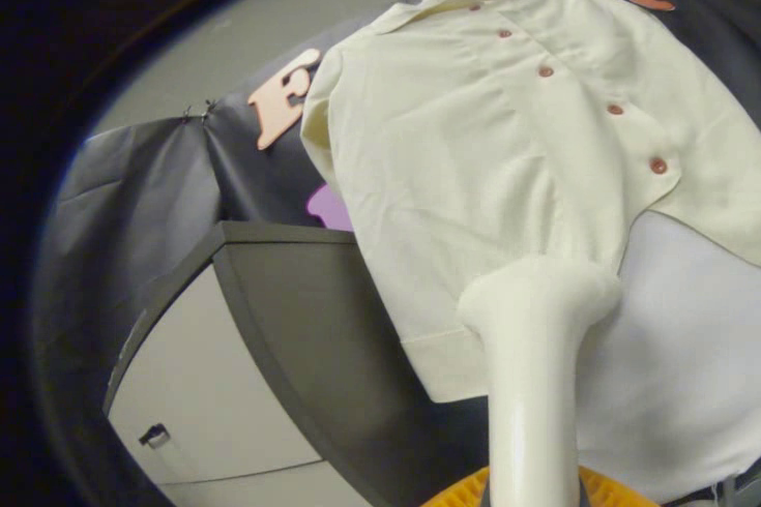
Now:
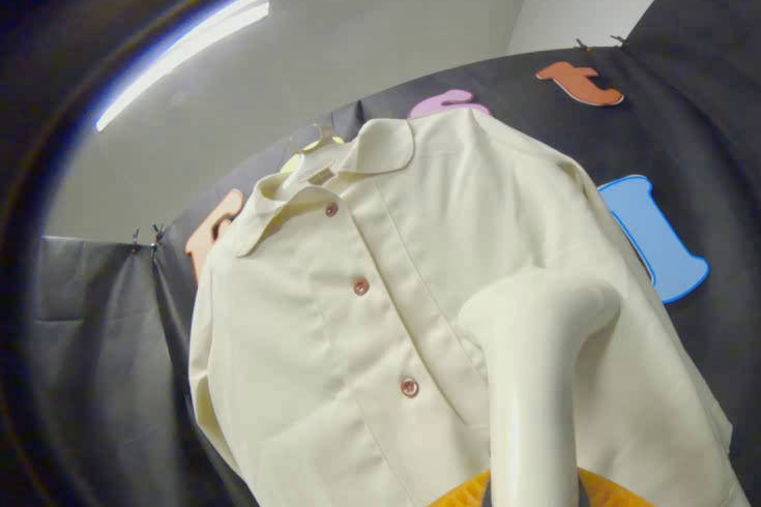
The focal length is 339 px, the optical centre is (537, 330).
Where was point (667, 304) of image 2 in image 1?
hidden
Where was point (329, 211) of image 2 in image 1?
[473, 9]
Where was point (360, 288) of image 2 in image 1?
[505, 40]
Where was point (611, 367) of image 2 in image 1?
[685, 98]
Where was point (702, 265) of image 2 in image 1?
hidden
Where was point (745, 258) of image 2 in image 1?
out of view
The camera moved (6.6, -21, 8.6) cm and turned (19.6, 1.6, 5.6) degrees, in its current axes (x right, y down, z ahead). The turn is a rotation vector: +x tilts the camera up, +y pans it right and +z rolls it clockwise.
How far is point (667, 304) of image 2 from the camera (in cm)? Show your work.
Same point in image 1: hidden, so can't triangulate
Depth by eye ≈ 59.3 cm
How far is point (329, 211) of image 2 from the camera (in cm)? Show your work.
Same point in image 1: (473, 9)
Lens distortion: too large to triangulate
Depth by eye ≈ 24.7 cm
